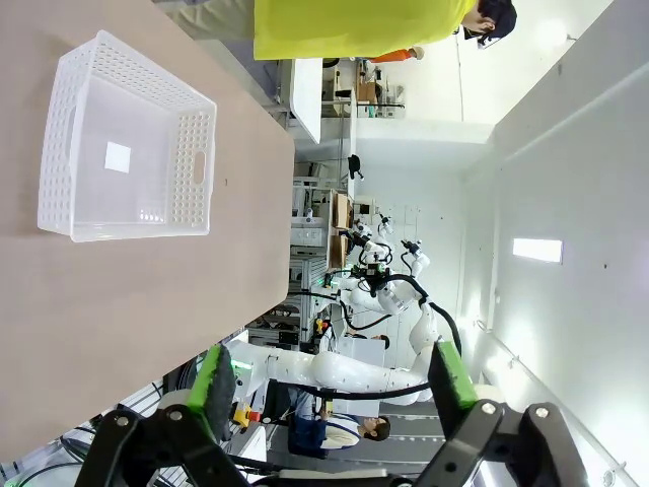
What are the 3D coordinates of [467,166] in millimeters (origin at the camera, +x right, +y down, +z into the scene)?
(1822, -1032, 4340)

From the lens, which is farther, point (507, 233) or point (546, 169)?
point (507, 233)

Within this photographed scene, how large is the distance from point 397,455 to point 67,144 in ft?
12.343

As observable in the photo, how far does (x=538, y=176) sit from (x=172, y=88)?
278.2 cm

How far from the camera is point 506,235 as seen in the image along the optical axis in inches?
124.96

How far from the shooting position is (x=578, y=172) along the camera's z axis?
187.2cm

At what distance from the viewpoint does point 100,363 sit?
1.322ft

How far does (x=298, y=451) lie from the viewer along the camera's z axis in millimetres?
3000

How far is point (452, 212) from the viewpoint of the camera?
462.1 cm

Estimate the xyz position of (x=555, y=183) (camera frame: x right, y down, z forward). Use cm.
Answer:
(161.7, -45.7, 219.5)

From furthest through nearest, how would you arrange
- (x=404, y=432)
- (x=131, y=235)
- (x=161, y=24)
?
(x=404, y=432)
(x=161, y=24)
(x=131, y=235)

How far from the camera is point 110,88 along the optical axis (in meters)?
0.385

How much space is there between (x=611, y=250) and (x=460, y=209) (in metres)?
3.127

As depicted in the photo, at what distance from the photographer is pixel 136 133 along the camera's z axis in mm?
456

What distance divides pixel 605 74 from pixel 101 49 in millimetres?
2221

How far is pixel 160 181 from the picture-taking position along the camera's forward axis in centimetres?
53.2

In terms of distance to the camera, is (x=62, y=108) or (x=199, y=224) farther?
(x=199, y=224)

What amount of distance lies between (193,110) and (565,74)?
2443 millimetres

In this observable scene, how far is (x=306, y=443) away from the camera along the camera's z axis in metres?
2.981

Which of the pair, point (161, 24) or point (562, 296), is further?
point (562, 296)

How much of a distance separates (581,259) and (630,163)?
710 millimetres

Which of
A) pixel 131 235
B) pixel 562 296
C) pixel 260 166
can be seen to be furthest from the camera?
pixel 562 296

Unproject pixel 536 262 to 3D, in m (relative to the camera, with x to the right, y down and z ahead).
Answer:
(1.637, 0.105, 2.505)
